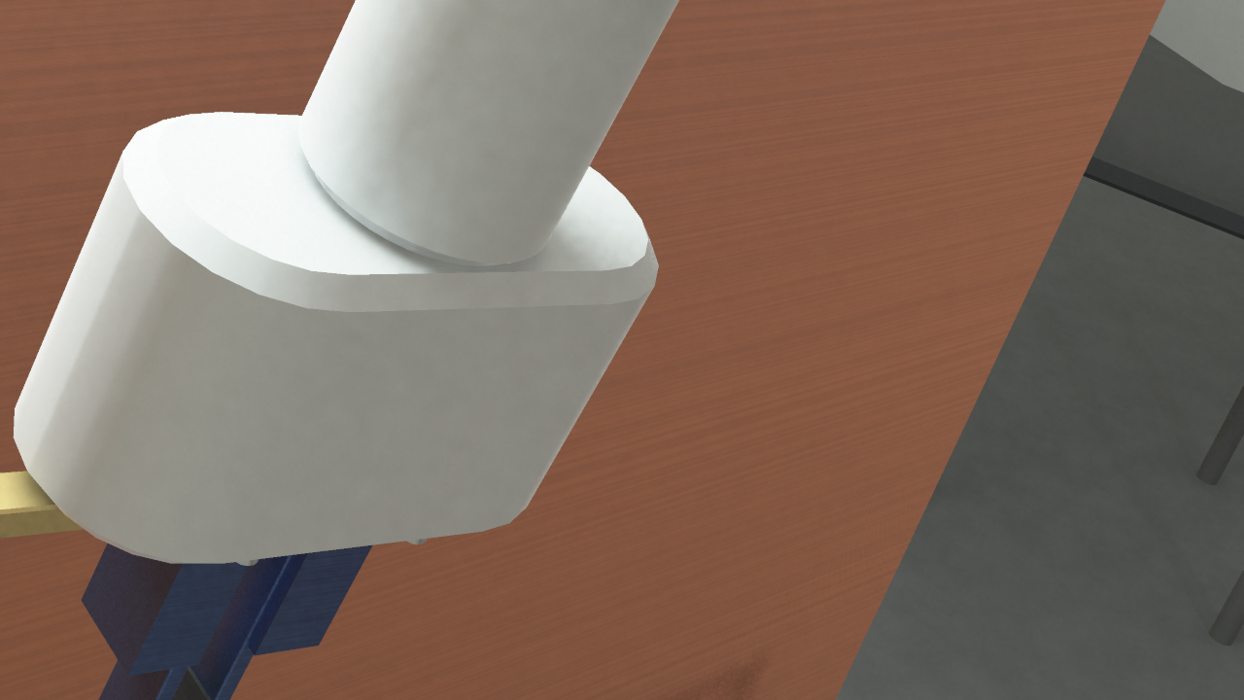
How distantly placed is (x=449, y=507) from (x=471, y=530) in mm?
10

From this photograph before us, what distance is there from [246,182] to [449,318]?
35 mm

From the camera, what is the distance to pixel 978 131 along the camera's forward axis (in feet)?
2.502

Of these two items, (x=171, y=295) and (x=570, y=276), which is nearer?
(x=171, y=295)

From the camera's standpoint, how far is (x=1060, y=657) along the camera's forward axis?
7.701 ft

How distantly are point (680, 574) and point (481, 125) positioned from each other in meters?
0.473

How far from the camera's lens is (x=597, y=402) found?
675mm

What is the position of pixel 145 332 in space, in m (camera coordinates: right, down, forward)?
(-0.066, -0.002, 0.322)

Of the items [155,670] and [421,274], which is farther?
[155,670]

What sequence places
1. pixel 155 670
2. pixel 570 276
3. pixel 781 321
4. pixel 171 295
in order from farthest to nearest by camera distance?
pixel 781 321, pixel 155 670, pixel 570 276, pixel 171 295

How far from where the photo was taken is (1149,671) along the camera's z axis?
7.819 ft

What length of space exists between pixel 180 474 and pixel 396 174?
53 mm

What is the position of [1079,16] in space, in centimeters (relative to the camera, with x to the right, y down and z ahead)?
(15.2, -11.1, 77.1)

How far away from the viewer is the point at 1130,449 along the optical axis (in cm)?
283.8

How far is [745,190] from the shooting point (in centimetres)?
67.1

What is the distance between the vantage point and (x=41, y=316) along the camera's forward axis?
0.483m

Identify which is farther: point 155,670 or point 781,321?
point 781,321

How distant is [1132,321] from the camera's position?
3.205 metres

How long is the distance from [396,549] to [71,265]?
0.591 feet

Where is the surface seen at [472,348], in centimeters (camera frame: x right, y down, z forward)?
(-2.2, 0.0, 34.5)

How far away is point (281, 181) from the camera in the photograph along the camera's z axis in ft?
1.096

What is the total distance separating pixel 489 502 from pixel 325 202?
0.066 meters

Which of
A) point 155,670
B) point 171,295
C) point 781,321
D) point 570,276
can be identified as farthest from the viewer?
point 781,321
